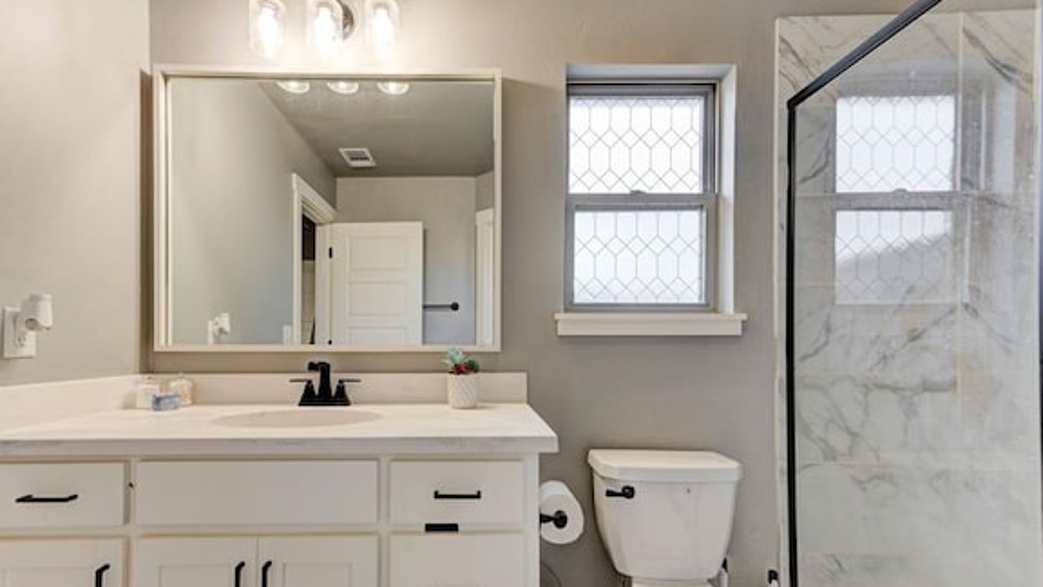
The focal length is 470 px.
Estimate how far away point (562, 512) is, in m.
1.198
